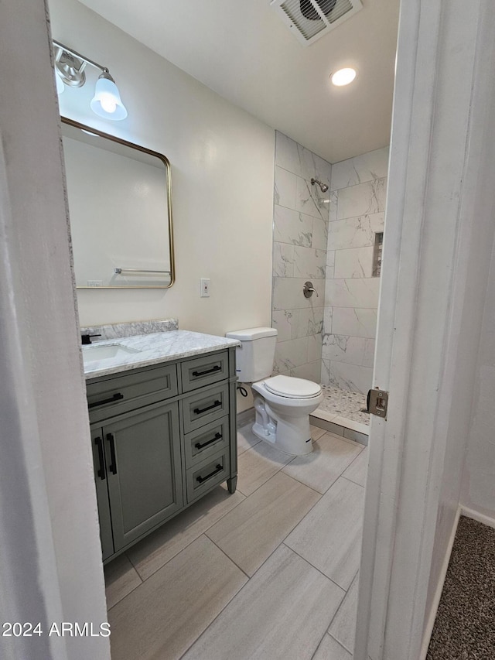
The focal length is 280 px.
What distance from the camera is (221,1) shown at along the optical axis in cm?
122

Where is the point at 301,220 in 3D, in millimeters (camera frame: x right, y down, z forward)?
(501, -1017, 2574)

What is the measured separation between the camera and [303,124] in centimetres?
214

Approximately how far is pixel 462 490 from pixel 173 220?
2.19 m

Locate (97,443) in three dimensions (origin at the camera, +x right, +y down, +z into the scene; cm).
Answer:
(-55, 41, 101)

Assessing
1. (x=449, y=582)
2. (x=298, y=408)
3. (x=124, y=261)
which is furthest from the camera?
(x=298, y=408)

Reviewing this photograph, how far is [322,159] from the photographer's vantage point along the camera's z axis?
2.71 metres

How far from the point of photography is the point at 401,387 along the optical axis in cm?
59

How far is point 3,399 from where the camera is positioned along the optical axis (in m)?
0.26

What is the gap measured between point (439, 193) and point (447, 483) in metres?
0.87

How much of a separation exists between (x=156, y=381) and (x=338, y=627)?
110 centimetres

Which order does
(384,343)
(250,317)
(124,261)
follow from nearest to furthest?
(384,343), (124,261), (250,317)

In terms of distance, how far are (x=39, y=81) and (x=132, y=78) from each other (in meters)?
1.63

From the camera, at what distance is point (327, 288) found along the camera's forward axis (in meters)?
3.01

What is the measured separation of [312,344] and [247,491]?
1.69 metres

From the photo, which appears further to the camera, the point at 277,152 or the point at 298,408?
the point at 277,152

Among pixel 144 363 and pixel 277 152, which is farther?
pixel 277 152

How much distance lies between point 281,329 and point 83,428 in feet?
7.34

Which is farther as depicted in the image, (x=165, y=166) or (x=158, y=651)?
(x=165, y=166)

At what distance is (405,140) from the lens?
0.54 metres

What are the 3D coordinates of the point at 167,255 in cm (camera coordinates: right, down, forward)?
(-48, -45, 167)

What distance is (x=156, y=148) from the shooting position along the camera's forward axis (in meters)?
1.57

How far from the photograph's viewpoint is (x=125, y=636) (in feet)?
3.11
